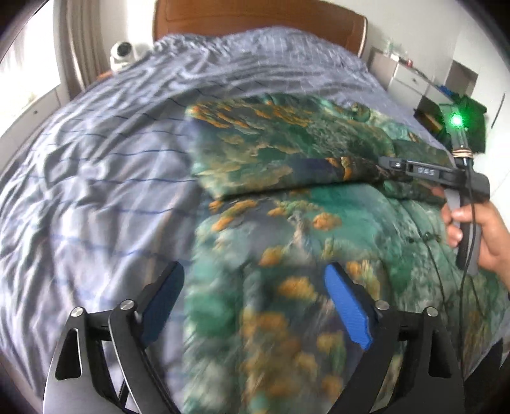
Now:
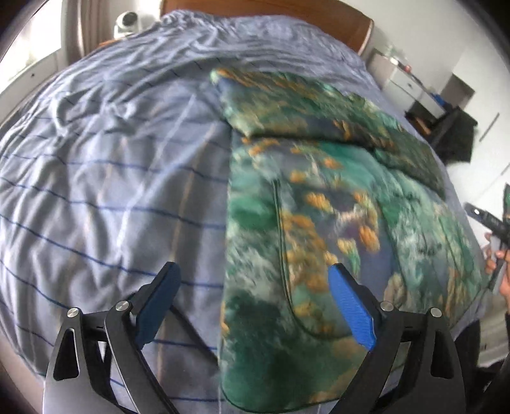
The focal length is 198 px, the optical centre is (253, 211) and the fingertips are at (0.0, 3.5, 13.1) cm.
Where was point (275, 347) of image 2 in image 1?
out of view
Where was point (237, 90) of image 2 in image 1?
[206, 136]
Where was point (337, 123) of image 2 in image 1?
[334, 161]
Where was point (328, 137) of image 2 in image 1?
[321, 182]
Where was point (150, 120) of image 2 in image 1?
[121, 183]
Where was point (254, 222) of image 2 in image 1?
[210, 327]
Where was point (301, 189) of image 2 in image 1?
[274, 274]
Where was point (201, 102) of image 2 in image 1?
[173, 152]
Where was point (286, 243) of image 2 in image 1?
[246, 350]
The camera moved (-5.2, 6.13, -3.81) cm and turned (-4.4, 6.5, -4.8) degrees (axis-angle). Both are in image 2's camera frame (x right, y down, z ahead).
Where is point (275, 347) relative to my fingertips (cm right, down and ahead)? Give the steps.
Match in image 1: out of view, so can't triangulate
Estimated depth ~ 11.2 cm
Right of the camera ~ 1.5 cm
Down from the camera ~ 9.3 cm
From the fingertips = (right, down, depth) - fingertips = (1.5, 9.3, 11.2) - (0.0, 3.5, 13.1) = (1.5, 5.8, -1.9) cm
Between the fingers? no
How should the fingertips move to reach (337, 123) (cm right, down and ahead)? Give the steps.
Match in image 1: (334, 161)
Lens distortion: too large to triangulate
Estimated depth ~ 25.7 cm
Right of the camera ~ 12.6 cm
Down from the camera ~ -13.2 cm
From the fingertips = (right, down, depth) - fingertips = (12.6, -13.2, 25.7) - (0.0, 3.5, 13.1) = (12.6, -16.7, 12.6) cm
Between the fingers? no
